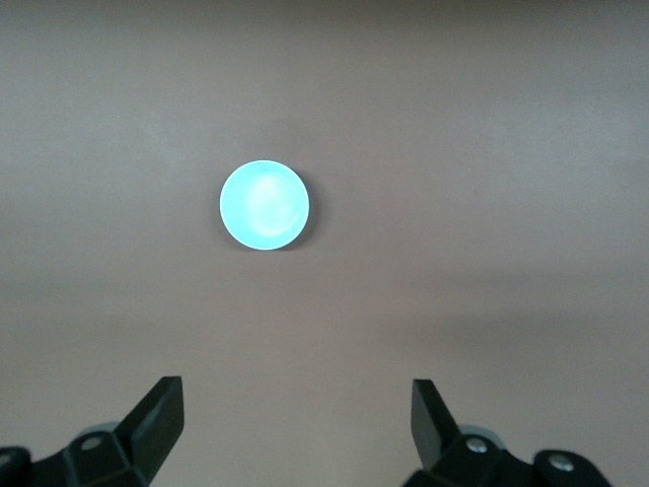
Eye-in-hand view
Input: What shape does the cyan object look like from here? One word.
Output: Round
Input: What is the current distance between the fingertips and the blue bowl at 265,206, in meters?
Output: 0.427
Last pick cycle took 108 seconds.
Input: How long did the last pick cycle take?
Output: 108 seconds
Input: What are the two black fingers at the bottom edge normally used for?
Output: They're normally used to grasp and hold objects.
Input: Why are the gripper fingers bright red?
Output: They aren't red, the gripper fingers are black.
